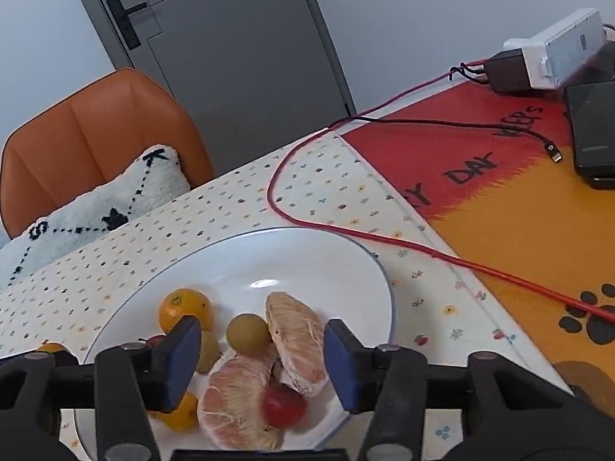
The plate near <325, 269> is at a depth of 11.3 in.
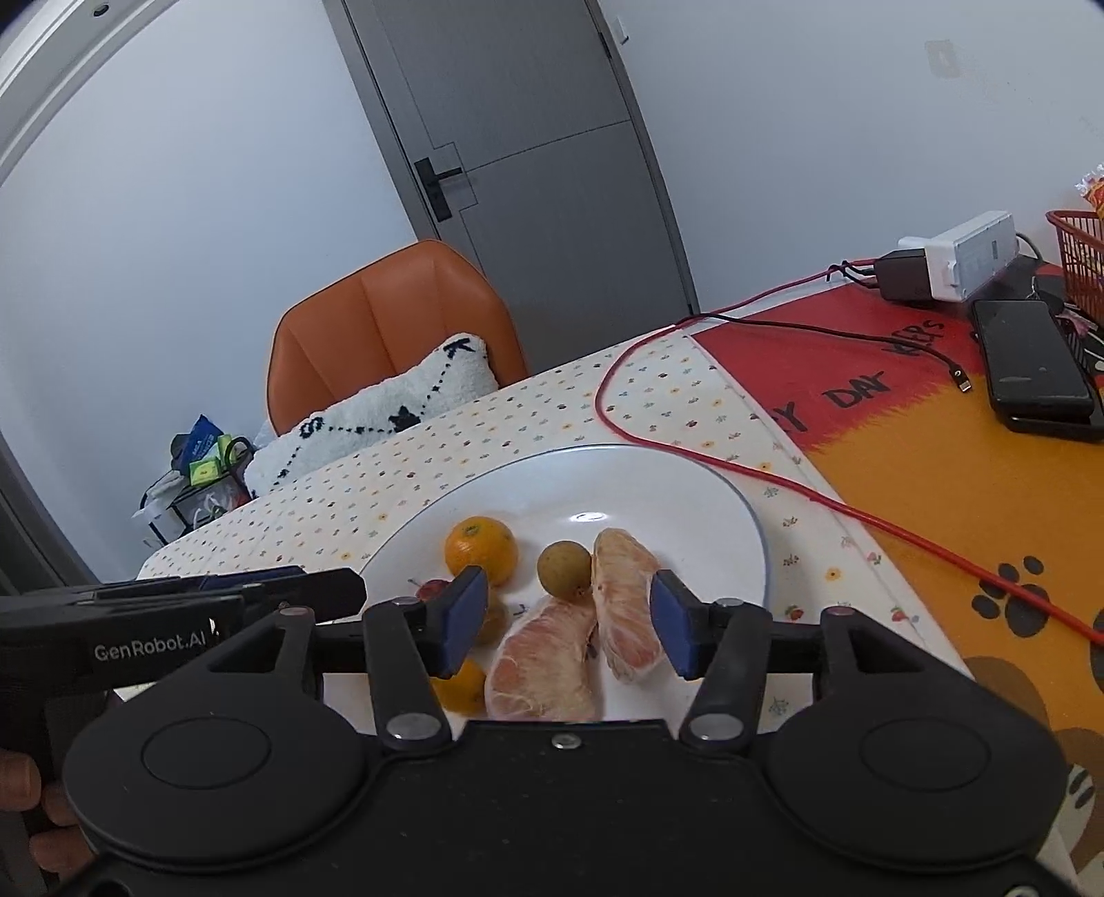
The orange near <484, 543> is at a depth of 9.9 in.
